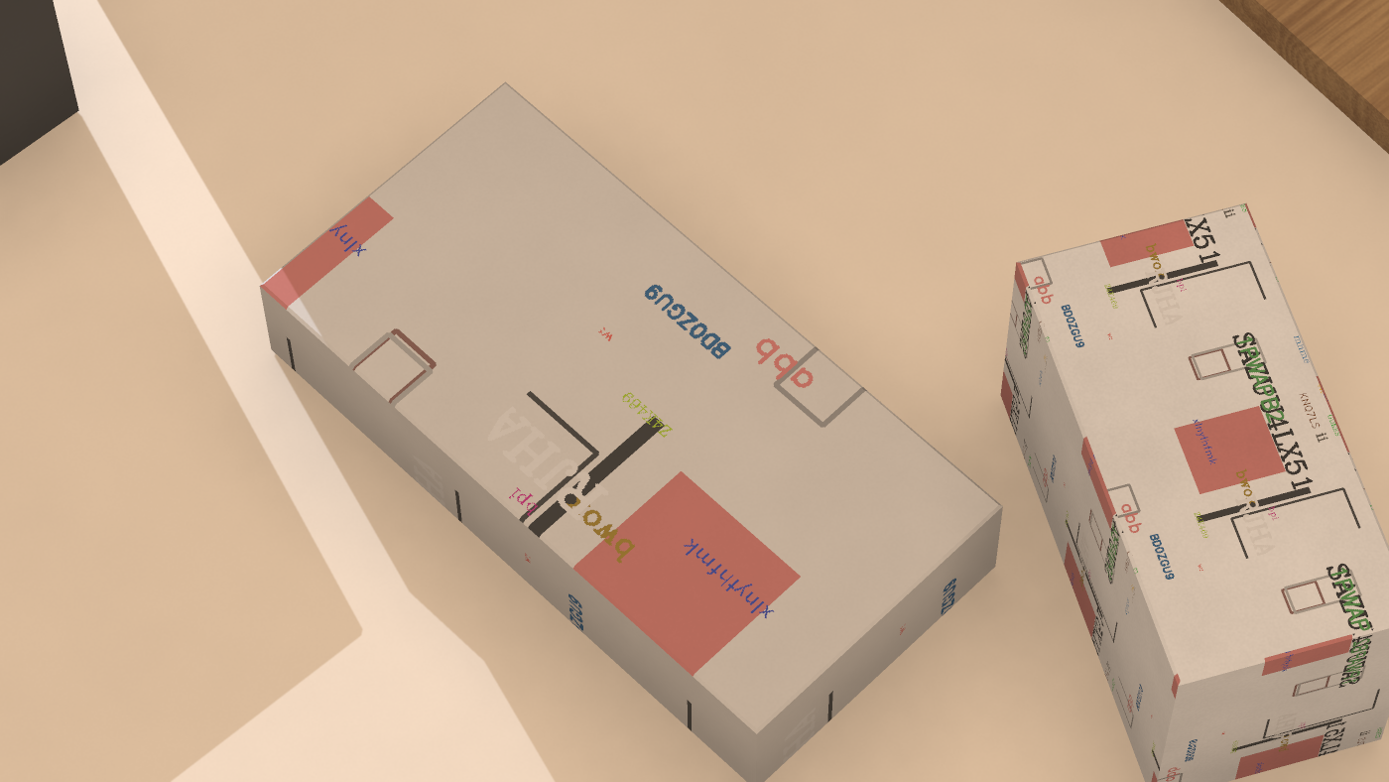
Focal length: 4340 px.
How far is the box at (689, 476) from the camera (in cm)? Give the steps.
Physical size ~ 18.9 cm
Endpoints: (375, 190), (893, 661)
Apparent size = sqrt((893 - 375)**2 + (661 - 190)**2) = 700 px
Depth = focal length * physical size / apparent size = 4340 * 18.9 / 700 = 117.2 cm
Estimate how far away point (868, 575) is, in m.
1.112
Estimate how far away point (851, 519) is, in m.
1.120
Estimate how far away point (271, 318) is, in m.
1.167
